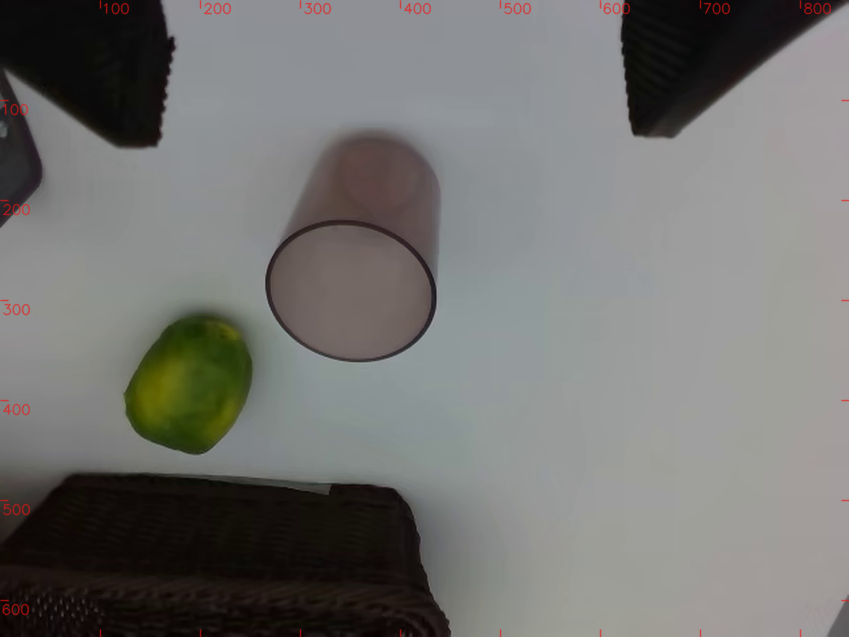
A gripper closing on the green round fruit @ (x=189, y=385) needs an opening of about 60 millimeters.
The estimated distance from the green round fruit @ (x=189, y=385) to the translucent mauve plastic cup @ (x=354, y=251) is 121 millimeters.
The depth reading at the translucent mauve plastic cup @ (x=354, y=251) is 386 millimeters.
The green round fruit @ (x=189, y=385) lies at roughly 428 millimeters from the camera.
